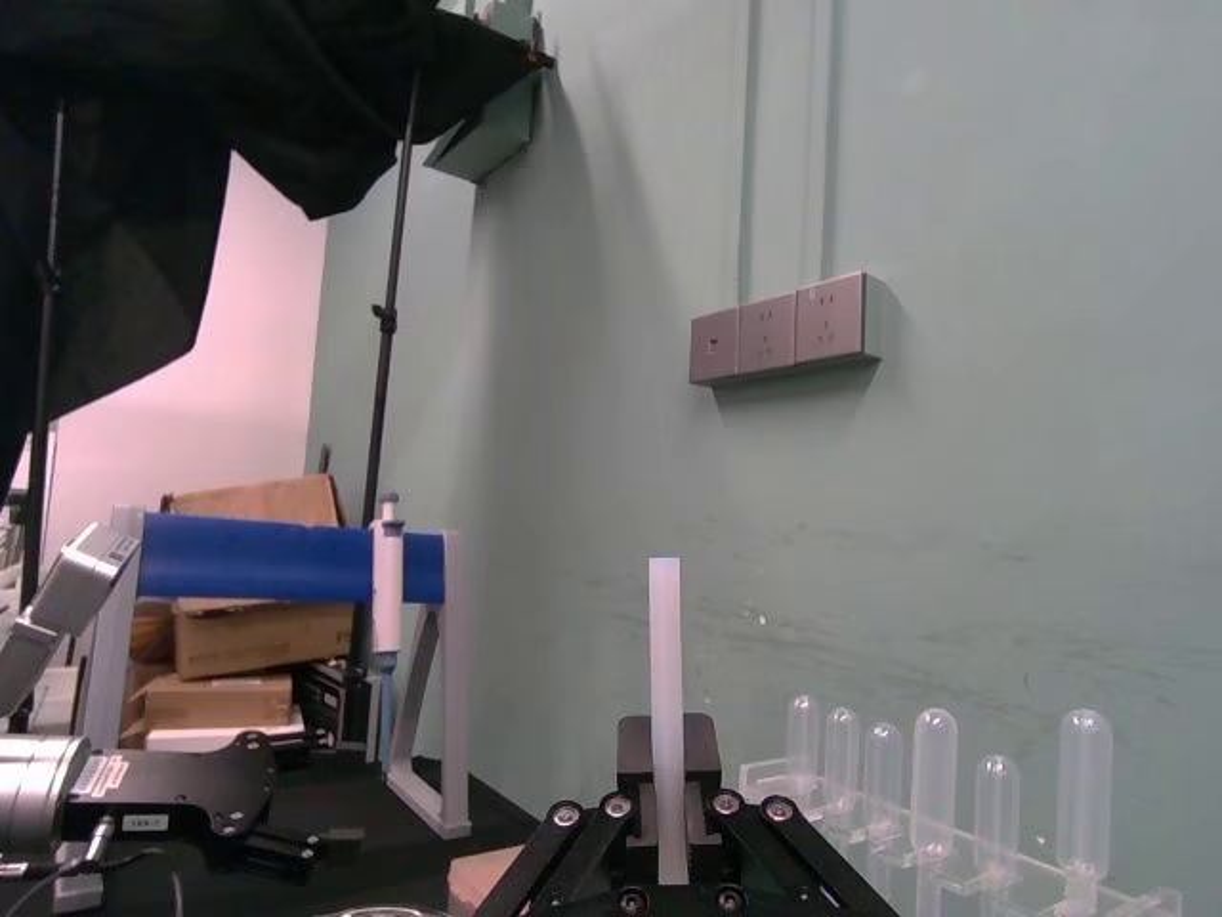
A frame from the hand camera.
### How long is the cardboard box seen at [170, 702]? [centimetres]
I'd guess 30.2 cm.

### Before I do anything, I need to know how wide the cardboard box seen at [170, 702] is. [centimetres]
About 10.6 cm.

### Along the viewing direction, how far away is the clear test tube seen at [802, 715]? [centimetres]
About 32.7 cm.

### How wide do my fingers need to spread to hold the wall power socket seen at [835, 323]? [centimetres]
About 8.8 cm across.

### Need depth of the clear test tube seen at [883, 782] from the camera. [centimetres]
About 28.9 cm.

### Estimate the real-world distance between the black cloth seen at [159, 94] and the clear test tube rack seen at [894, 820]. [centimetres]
It's about 138.8 cm.

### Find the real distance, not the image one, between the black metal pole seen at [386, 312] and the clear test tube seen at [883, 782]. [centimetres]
I'd say 109.3 cm.

